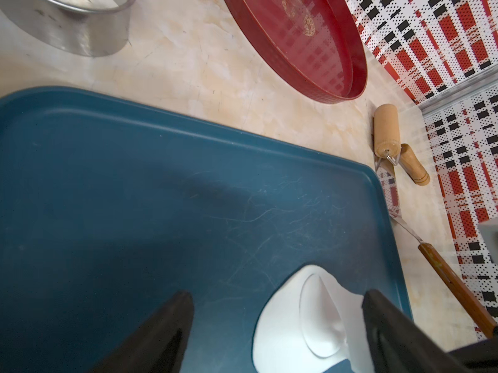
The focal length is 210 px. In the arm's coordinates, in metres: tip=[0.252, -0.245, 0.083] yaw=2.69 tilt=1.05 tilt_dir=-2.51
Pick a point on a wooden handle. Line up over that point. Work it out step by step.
Wooden handle: at (476, 311)
Spot straight below the gripper: (217, 295)
Error right in the picture ≈ 0.277 m
Error up in the picture ≈ -0.024 m
Picture right, in the arm's axes = (cos(yaw), sin(yaw)) = (cos(2.69), sin(2.69)) = (-0.900, 0.436)
Picture up, in the arm's axes = (-sin(yaw), cos(yaw)) = (-0.436, -0.900)
Move = error right × picture right + error up × picture up = 0.277 × (-0.900, 0.436) + (-0.024) × (-0.436, -0.900) = (-0.239, 0.142) m
New position = tip + move = (0.252, -0.245) + (-0.239, 0.142) = (0.013, -0.103) m
Length of the move = √((-0.239)² + 0.142²) = 0.278 m
Lined up already (within 0.02 m)? 0.278 ≥ 0.02, so no
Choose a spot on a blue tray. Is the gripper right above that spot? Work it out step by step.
Blue tray: at (132, 202)
Spot straight below the gripper: (217, 295)
Error right in the picture ≈ -0.059 m
Error up in the picture ≈ 0.049 m
Picture right, in the arm's axes = (cos(yaw), sin(yaw)) = (cos(2.69), sin(2.69)) = (-0.900, 0.436)
Picture up, in the arm's axes = (-sin(yaw), cos(yaw)) = (-0.436, -0.900)
Move = error right × picture right + error up × picture up = -0.059 × (-0.900, 0.436) + 0.049 × (-0.436, -0.900) = (0.032, -0.070) m
New position = tip + move = (0.252, -0.245) + (0.032, -0.070) = (0.284, -0.315) m
Length of the move = √(0.032² + (-0.070)²) = 0.077 m
Lined up (within 0.02 m)? 0.077 ≥ 0.02, so no
